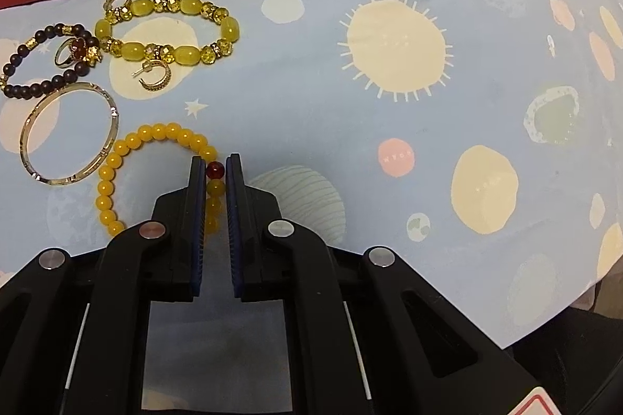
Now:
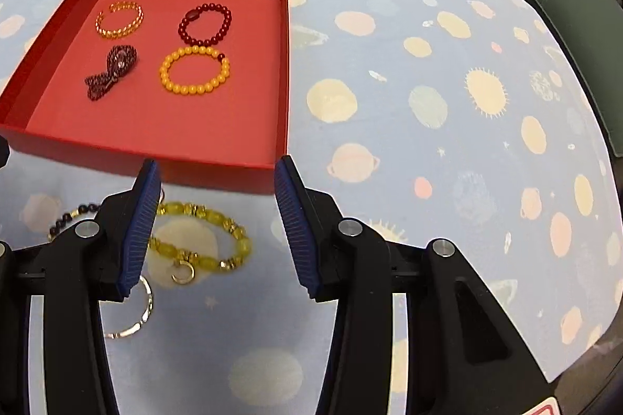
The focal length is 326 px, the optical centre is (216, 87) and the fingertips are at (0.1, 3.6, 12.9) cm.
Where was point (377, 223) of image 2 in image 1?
[392, 0]
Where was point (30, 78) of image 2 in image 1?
out of view
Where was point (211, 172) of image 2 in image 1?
out of view
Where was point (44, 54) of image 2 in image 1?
out of view
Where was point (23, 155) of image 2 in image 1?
out of view
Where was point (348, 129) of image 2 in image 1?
out of view
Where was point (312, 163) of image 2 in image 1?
out of view
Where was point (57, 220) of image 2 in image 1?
[12, 56]
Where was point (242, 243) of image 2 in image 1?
[227, 26]
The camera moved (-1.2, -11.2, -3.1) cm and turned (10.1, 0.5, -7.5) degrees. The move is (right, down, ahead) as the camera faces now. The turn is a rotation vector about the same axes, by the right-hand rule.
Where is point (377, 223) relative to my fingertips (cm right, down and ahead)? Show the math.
Same point in image 1: (392, 0)
Lens distortion: too large to triangulate
Depth ≈ 21.0 cm
Right of the camera ≈ 12.2 cm
Down from the camera ≈ 10.3 cm
From the fingertips = (right, down, depth) - fingertips = (12.2, 10.3, 21.0) - (0.1, 3.6, 12.9) = (12.1, 6.7, 8.1) cm
Would closing now pinch that exact spot? no
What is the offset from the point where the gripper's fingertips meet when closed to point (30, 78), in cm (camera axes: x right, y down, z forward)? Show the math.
Same point in image 1: out of view, so can't triangulate
Depth ≈ 28.3 cm
Right of the camera ≈ -18.3 cm
Down from the camera ≈ -0.9 cm
From the fingertips = (right, down, depth) - fingertips = (-18.3, -0.9, 28.3) - (0.1, 3.6, 12.9) = (-18.4, -4.5, 15.4) cm
Would closing now pinch that exact spot? no
